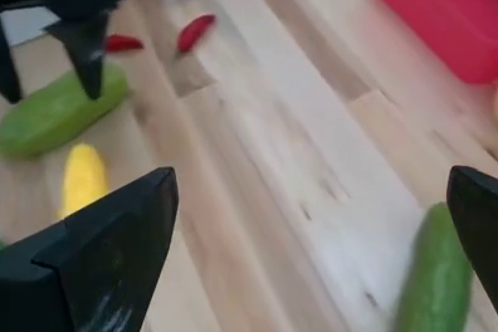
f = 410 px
Which side of the frame, right or left, would you cut away to lose the green vegetable at (434, 307) while keeping the small red chili at (193, 32)?
=> right
Does the small red chili at (193, 32) fail to be nearer the camera than the green vegetable at (434, 307)?
=> yes
Would you be wrong to say the green vegetable at (434, 307) is in neither the centre nor the right of the picture?
=> yes
Starting at the camera, which would the arm touch after the shorter straight move, the green vegetable at (434, 307) or the small red chili at (193, 32)?
=> the green vegetable
Starting a slow upward pan at the bottom of the picture, which would a viewer see before the other: the green vegetable at (434, 307) or the small red chili at (193, 32)?
=> the green vegetable
